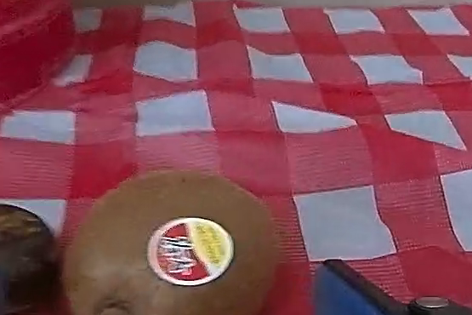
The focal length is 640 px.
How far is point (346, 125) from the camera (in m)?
0.24
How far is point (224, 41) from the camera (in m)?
0.32
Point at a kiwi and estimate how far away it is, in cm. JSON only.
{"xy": [171, 260], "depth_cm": 14.8}
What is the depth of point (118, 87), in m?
0.28
